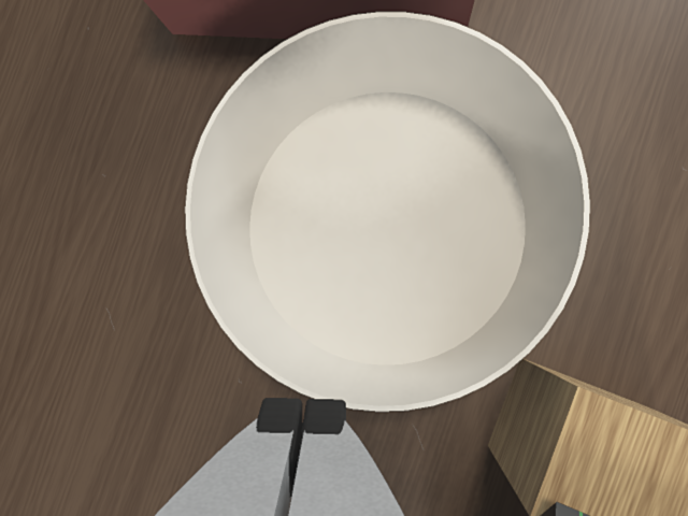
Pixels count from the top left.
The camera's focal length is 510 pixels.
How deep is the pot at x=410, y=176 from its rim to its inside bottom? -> ~2.0 in
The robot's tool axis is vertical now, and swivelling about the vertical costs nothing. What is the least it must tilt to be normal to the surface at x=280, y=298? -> ~0 deg
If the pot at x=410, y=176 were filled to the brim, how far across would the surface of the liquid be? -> ~5.3 in
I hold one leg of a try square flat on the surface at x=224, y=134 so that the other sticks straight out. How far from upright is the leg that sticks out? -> ~85 deg
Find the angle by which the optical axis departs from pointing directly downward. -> ~7 deg
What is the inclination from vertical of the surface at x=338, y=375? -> ~8 deg
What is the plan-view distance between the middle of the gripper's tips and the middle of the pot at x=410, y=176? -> ~2.3 in
